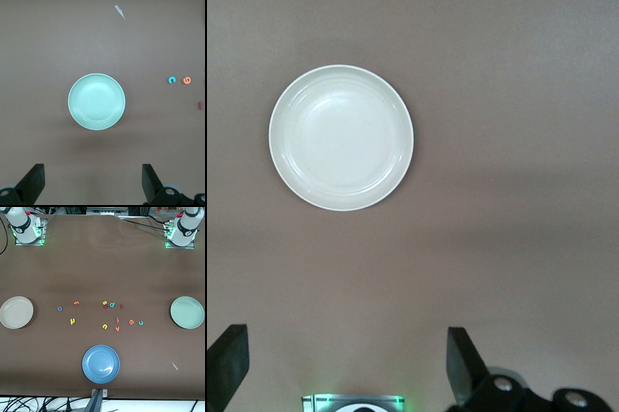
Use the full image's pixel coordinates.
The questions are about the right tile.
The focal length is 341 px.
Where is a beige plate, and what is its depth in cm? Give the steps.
Position in the image: (341, 137)
Edges: (268, 137), (413, 137)
Size in the image = 413 - 268 = 145 px
True size ≈ 19.8 cm
Distance from the camera = focal length · true size / size in the image = 341 · 19.8 / 145 = 46.6 cm
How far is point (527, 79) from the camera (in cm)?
45.6
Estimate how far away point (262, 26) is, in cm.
43.9
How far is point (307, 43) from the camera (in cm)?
44.5
